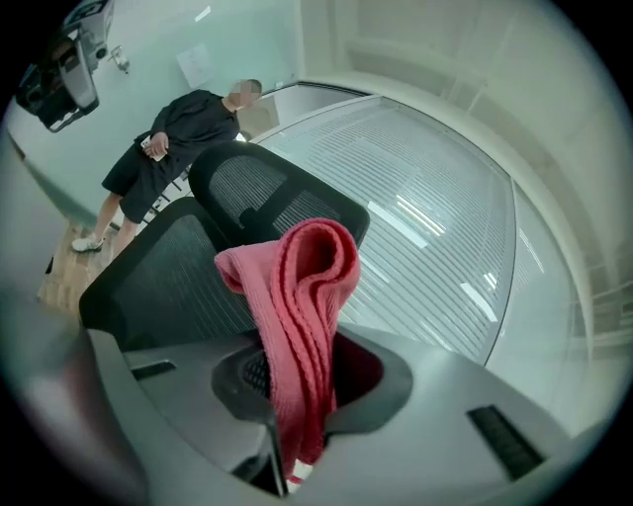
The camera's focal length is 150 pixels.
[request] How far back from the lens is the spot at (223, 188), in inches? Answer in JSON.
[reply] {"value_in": 9.2}
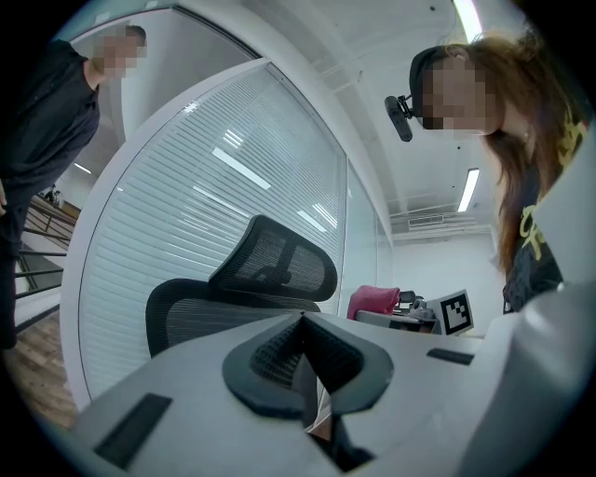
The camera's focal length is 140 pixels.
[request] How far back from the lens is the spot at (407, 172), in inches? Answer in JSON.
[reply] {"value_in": 88.0}
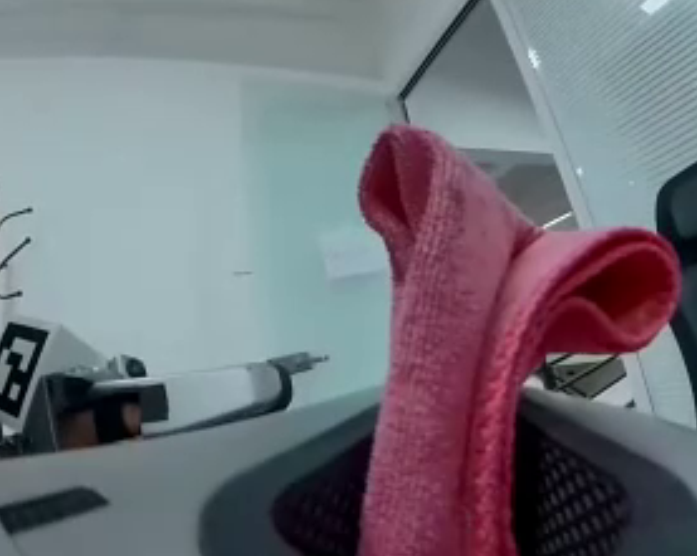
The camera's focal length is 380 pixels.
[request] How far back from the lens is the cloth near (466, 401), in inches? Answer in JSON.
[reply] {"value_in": 3.0}
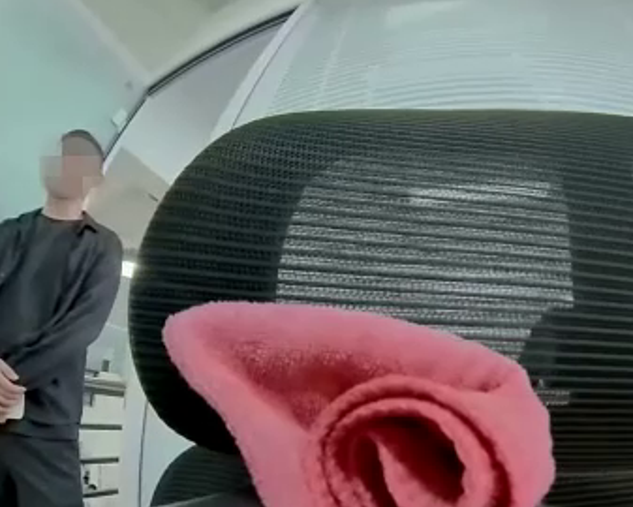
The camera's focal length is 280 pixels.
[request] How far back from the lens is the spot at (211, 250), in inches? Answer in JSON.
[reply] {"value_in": 3.9}
